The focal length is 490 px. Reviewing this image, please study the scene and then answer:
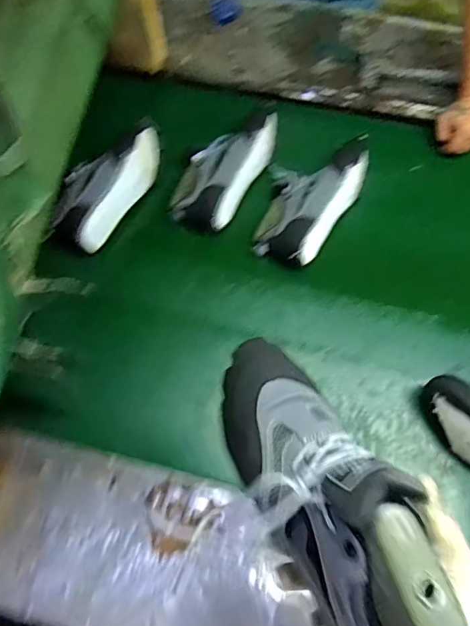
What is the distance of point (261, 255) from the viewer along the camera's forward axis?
2.947ft

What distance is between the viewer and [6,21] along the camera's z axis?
0.59 metres

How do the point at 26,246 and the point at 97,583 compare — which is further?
the point at 97,583

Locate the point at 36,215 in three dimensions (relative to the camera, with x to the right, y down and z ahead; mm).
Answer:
(-232, -114, 574)

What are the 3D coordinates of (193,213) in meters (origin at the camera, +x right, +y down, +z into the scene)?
(-0.075, -0.179, 0.890)

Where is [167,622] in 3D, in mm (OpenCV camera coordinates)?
(-94, 427, 680)

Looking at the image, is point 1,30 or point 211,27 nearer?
point 1,30

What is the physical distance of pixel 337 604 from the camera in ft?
1.17

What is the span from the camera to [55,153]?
1.991 ft

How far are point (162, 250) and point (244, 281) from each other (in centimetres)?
16.8

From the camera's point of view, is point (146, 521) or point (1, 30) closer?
point (1, 30)

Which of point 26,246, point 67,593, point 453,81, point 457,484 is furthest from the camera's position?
point 453,81

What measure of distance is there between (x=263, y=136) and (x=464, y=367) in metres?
0.55

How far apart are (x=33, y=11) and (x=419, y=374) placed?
2.554ft

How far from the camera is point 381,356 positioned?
33.75 inches

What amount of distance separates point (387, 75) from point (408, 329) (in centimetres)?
50.7

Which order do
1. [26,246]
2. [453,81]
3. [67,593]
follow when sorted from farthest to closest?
[453,81] → [67,593] → [26,246]

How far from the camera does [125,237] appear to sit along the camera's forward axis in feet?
3.05

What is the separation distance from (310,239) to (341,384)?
0.827 feet

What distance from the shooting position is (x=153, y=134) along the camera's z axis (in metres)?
0.95

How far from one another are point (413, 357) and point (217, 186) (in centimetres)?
45.6

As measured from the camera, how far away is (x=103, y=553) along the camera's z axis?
2.288 ft

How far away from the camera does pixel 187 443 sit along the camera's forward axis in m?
0.77
